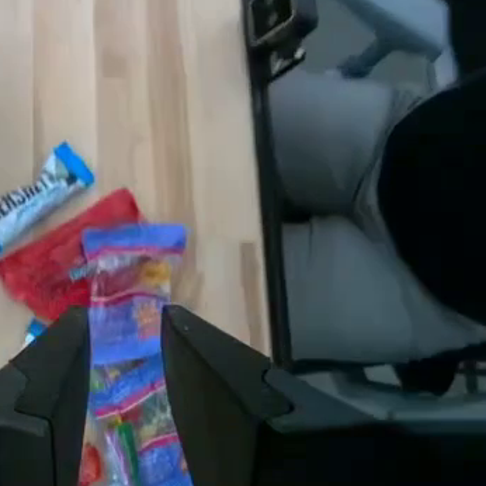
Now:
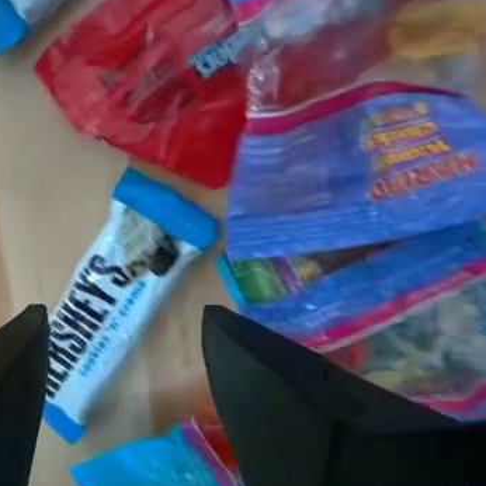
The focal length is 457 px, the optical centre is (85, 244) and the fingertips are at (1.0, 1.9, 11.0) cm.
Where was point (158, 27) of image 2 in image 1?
[54, 256]
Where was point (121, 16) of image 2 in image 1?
[39, 249]
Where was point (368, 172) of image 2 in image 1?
[136, 328]
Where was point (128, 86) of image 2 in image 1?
[39, 280]
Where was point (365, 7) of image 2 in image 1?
[132, 262]
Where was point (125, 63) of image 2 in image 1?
[39, 270]
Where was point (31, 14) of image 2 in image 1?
[4, 244]
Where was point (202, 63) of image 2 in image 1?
[72, 275]
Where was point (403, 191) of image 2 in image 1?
[148, 337]
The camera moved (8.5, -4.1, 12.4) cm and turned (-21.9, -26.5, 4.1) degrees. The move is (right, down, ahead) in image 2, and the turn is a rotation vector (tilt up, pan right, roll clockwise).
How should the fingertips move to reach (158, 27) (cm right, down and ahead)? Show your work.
Match in image 1: (54, 256)
Lens distortion: small
Without the rotation = (54, 256) rotated by (21.9, 26.5, -4.1) degrees = (278, 58)
Shift in x = 278 − 158 = 120 px
Pixels from centre = 278 − 85 = 193 px
Depth = (focal length × move right − pixels from centre × move ahead) ÷ shift = (457 × 8.5 − 193 × 12.4) ÷ 120 = (3884.5 − 2393.2) ÷ 120 = 1491.3 ÷ 120 = 12.4 cm
Right of the camera = (x − centre x) × depth ÷ focal length = (158 − 85) × 12.4 ÷ 457 = 2.0 cm
Down from the camera = (y − centre y) × depth ÷ focal length = (27 − 244) × 12.4 ÷ 457 = -5.9 cm
From the fingertips = (right, down, depth) − fingertips = (2.0, -5.9, 12.4) − (1.0, 1.9, 11.0) = (1.0, -7.8, 1.4) cm
Between the fingers? no
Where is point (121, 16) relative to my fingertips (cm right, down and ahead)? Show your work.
Match in image 1: (39, 249)
Lens distortion: small
Without the rotation = (39, 249) rotated by (21.9, 26.5, -4.1) degrees = (259, 52)
Shift in x = 259 − 121 = 138 px
Pixels from centre = 259 − 85 = 174 px
Depth = (focal length × move right − pixels from centre × move ahead) ÷ shift = (457 × 8.5 − 174 × 12.4) ÷ 138 = (3884.5 − 2157.6) ÷ 138 = 1726.9 ÷ 138 = 12.5 cm
Right of the camera = (x − centre x) × depth ÷ focal length = (121 − 85) × 12.5 ÷ 457 = 1.0 cm
Down from the camera = (y − centre y) × depth ÷ focal length = (16 − 244) × 12.5 ÷ 457 = -6.2 cm
From the fingertips = (right, down, depth) − fingertips = (1.0, -6.2, 12.5) − (1.0, 1.9, 11.0) = (0.0, -8.1, 1.5) cm
Between the fingers? no
